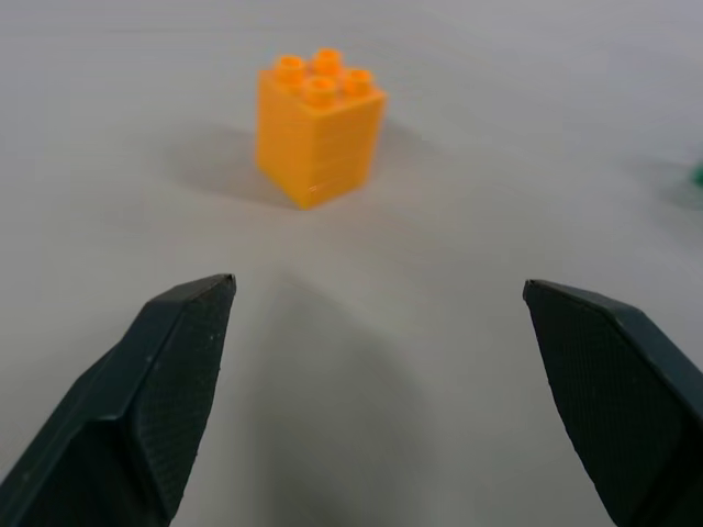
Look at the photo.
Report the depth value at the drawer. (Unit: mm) No drawer visible.
